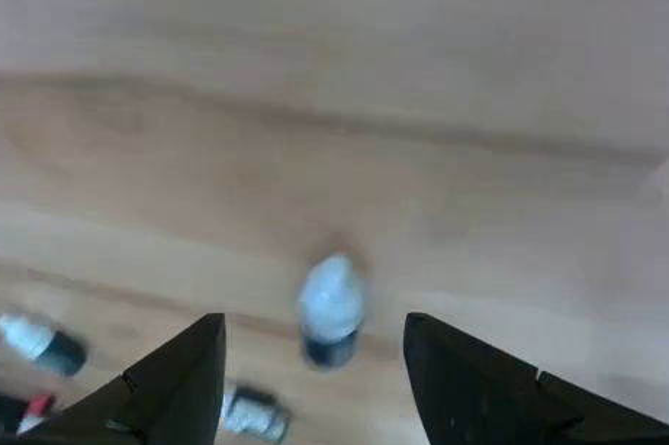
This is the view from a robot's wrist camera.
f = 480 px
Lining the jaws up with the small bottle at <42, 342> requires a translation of 5.2 inches to the left and 2.7 inches down.
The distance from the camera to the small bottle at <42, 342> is 9.5 inches.
